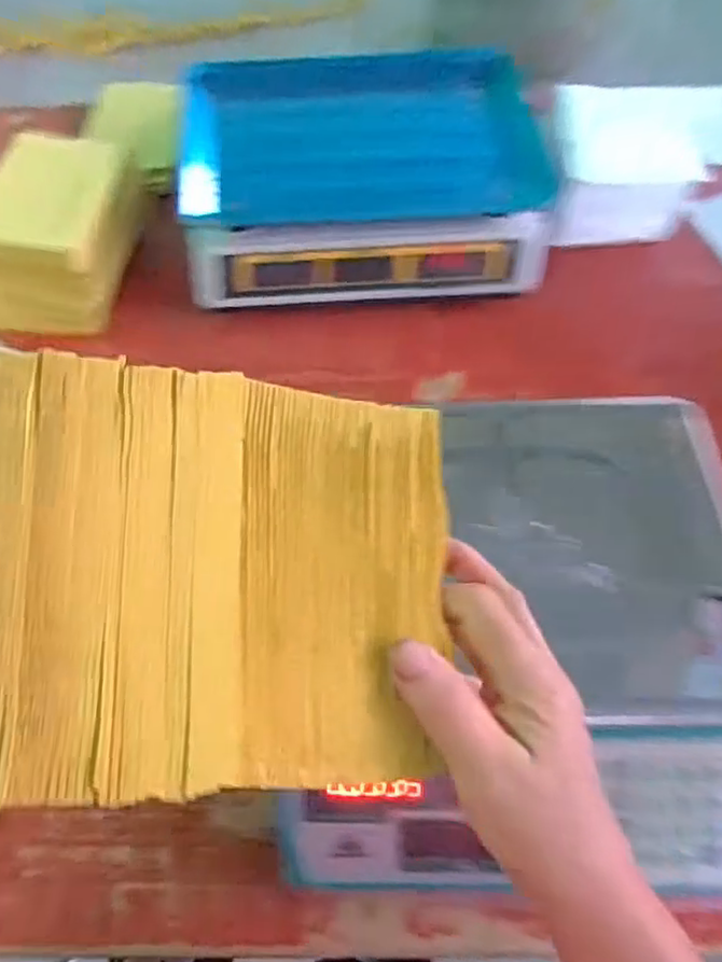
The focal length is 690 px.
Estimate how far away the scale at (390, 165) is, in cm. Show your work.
Endpoints: (175, 191), (560, 169)
True span ≈ 37.1 cm
Span in the image = √((560 - 175)² + (191 - 169)²) = 386 px
Depth = focal length × true span / span in the image = 690 × 37.1 / 386 = 66.3 cm
